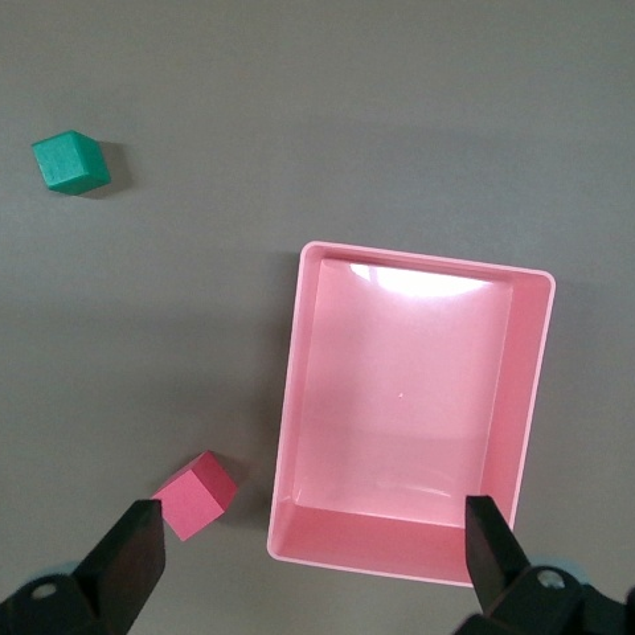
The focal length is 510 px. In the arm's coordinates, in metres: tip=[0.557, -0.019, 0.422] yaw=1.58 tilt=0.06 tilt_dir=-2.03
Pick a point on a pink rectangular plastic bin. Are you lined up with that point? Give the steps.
Pink rectangular plastic bin: at (417, 349)
Spot straight below the gripper: (356, 339)
Gap right in the picture ~ 0.069 m
Gap up in the picture ~ -0.012 m
Picture right, in the arm's axes = (cos(yaw), sin(yaw)) = (cos(1.58), sin(1.58)) = (-0.009, 1.000)
Picture up, in the arm's axes = (-sin(yaw), cos(yaw)) = (-1.000, -0.009)
Move = gap right * picture right + gap up * picture up = 0.069 * (-0.009, 1.000) + (-0.012) * (-1.000, -0.009) = (0.011, 0.069) m
Goal = tip + move = (0.557, -0.019) + (0.011, 0.069) = (0.568, 0.050) m
Distance to move = sqrt(0.011**2 + 0.069**2) = 0.070 m
Lined up (within 0.02 m)? 0.070 >= 0.02, so no
